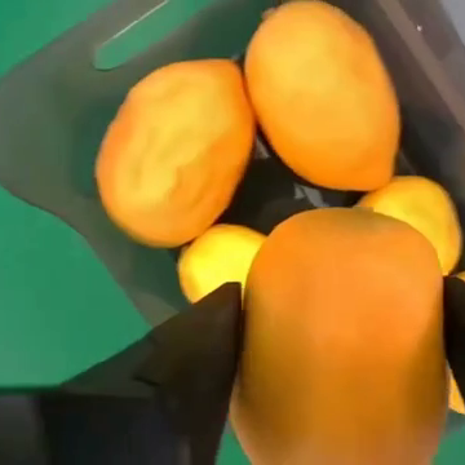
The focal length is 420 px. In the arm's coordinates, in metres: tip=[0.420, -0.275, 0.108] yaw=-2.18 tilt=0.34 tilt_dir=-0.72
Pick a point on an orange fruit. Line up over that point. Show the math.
Orange fruit: at (341, 331)
Going straight down, the gripper lands at: (331, 301)
Offset right in the picture ≈ -0.001 m
Offset up in the picture ≈ 0.000 m
Picture right, in the arm's axes = (cos(yaw), sin(yaw)) = (cos(-2.18), sin(-2.18)) = (-0.572, -0.820)
Picture up, in the arm's axes = (-sin(yaw), cos(yaw)) = (0.820, -0.572)
Move = offset right · picture right + offset up · picture up = -0.001 · (-0.572, -0.820) + 0.000 · (0.820, -0.572) = (0.001, 0.001) m
Target = tip + move = (0.420, -0.275) + (0.001, 0.001) = (0.421, -0.274) m
Length of the move = √(0.001² + 0.001²) = 0.001 m
Lined up to begin with (within 0.02 m)? 0.001 < 0.02, so yes
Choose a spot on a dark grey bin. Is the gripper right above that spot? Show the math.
Dark grey bin: at (48, 118)
Going straight down, the gripper lands at: (331, 301)
Offset right in the picture ≈ -0.128 m
Offset up in the picture ≈ 0.072 m
Picture right, in the arm's axes = (cos(yaw), sin(yaw)) = (cos(-2.18), sin(-2.18)) = (-0.572, -0.820)
Picture up, in the arm's axes = (-sin(yaw), cos(yaw)) = (0.820, -0.572)
Move = offset right · picture right + offset up · picture up = -0.128 · (-0.572, -0.820) + 0.072 · (0.820, -0.572) = (0.132, 0.064) m
Target = tip + move = (0.420, -0.275) + (0.132, 0.064) = (0.552, -0.211) m
Length of the move = √(0.132² + 0.064²) = 0.147 m
Lined up (within 0.02 m)? 0.147 ≥ 0.02, so no
